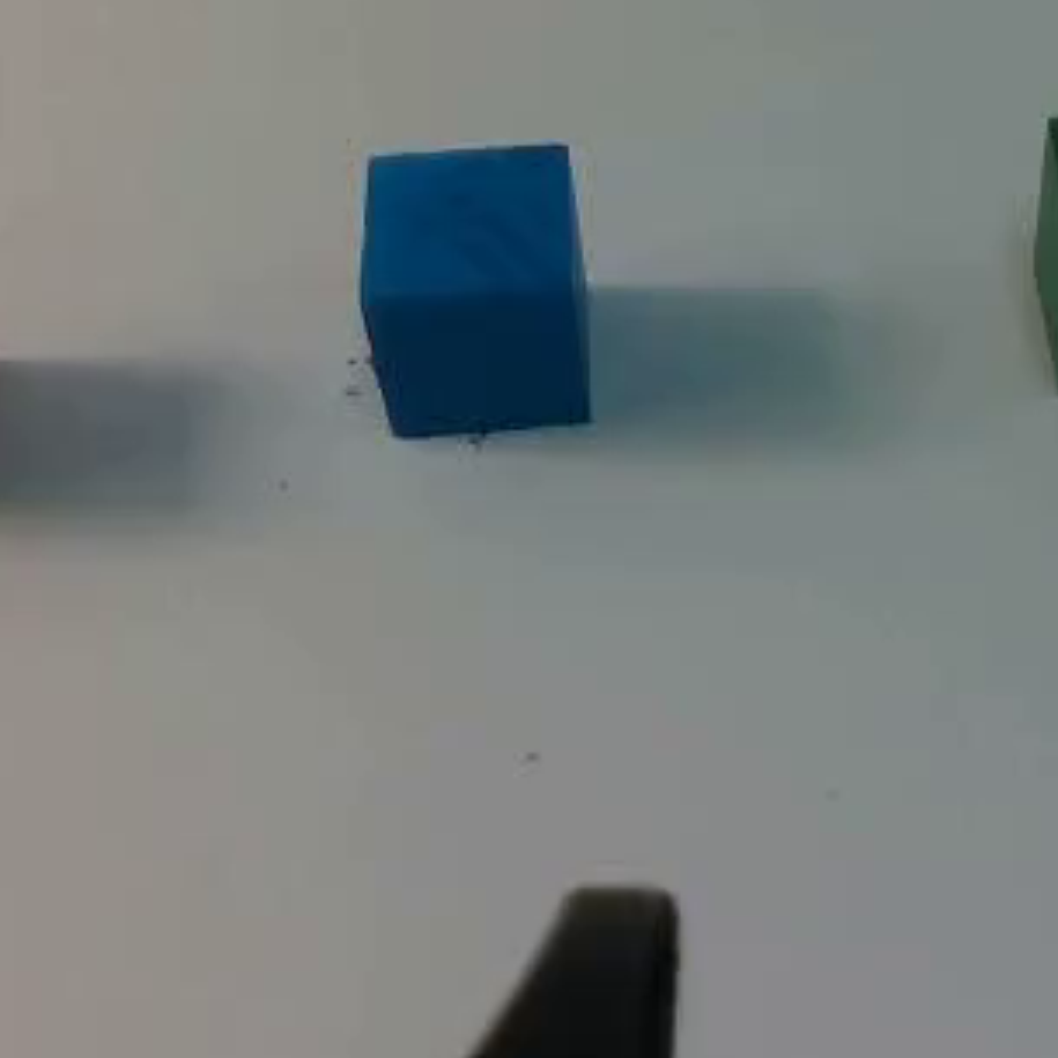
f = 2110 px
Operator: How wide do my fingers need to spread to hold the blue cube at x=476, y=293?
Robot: 0.050 m
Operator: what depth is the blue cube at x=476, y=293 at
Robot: 0.482 m
